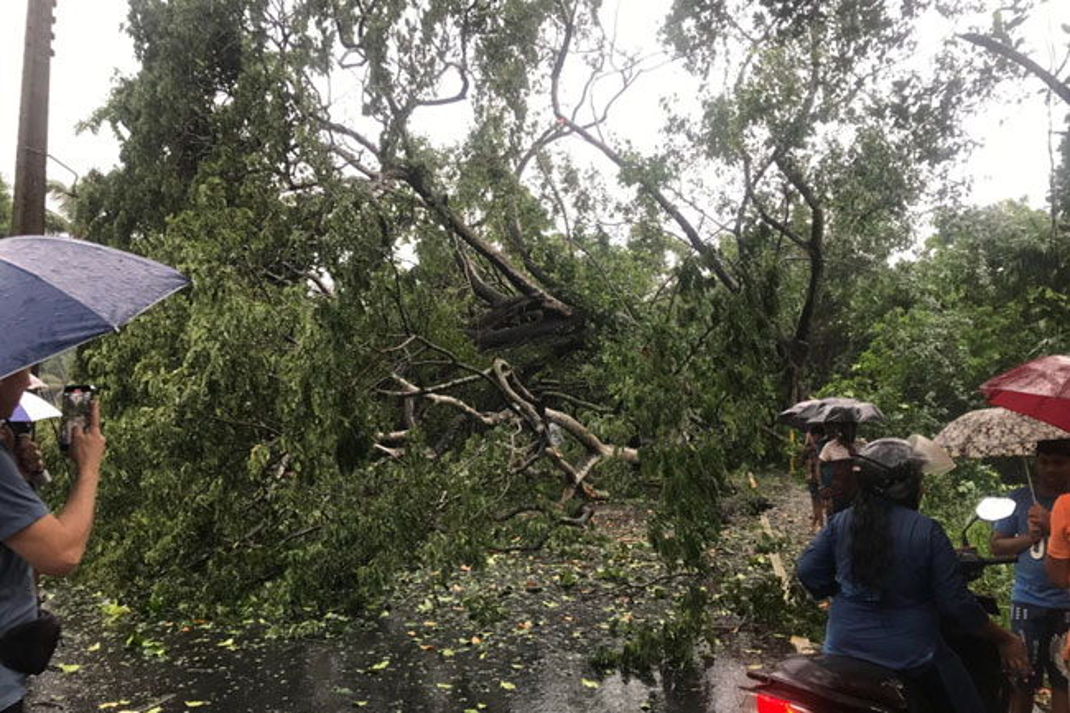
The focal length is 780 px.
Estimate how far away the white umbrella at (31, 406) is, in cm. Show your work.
Edges: (11, 414), (61, 413)
Physical span ≈ 31.4 cm
Span in the image = √((61 - 11)² + (414 - 413)²) = 50 px
Depth = focal length × physical span / span in the image = 780 × 31.4 / 50 = 489.8 cm
